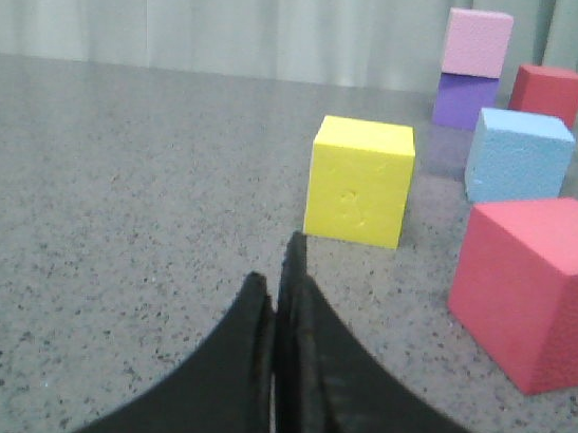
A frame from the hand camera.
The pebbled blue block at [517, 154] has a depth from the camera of thirty-eight centimetres.
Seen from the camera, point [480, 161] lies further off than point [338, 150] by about eight centimetres.
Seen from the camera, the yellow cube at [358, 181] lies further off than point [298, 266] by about nineteen centimetres.
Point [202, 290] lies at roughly twenty-seven centimetres from the camera.
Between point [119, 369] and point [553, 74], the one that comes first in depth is point [119, 369].
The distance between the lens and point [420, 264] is thirty-one centimetres.
